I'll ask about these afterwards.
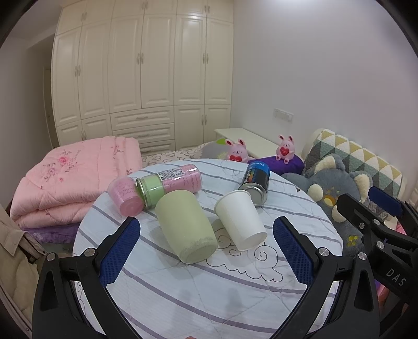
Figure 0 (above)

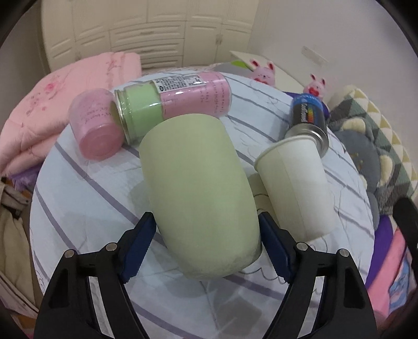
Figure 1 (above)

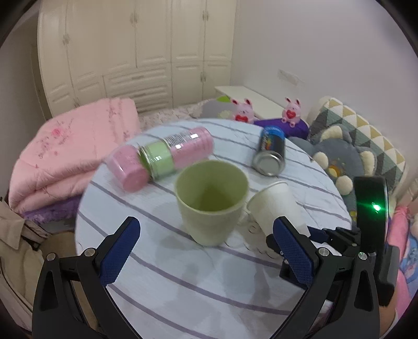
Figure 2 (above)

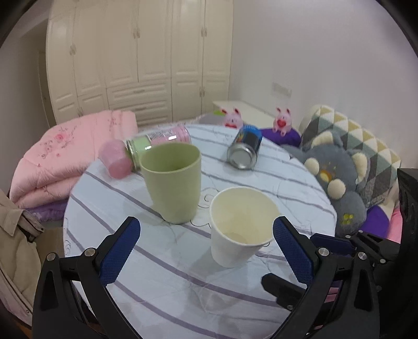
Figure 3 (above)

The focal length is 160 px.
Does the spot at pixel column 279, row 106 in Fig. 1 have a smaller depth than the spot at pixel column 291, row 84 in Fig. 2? yes
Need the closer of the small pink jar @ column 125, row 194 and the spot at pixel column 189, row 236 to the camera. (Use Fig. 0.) the spot at pixel column 189, row 236
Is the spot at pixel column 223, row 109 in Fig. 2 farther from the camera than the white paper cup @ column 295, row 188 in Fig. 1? yes
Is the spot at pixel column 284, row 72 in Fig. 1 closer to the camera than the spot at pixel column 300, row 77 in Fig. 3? no
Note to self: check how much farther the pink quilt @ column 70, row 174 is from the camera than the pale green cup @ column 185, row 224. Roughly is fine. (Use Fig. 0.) 48 cm
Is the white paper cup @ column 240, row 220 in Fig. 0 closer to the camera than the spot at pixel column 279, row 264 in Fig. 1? no
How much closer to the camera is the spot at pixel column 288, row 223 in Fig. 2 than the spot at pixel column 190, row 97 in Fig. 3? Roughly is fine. 181 cm
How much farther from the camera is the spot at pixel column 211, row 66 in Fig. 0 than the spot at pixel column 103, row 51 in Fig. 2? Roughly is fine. 67 cm
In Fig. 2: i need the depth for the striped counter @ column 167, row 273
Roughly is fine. 18 cm
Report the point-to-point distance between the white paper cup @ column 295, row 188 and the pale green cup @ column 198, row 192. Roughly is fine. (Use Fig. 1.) 8 cm
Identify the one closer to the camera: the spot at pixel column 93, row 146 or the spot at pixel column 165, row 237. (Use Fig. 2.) the spot at pixel column 165, row 237
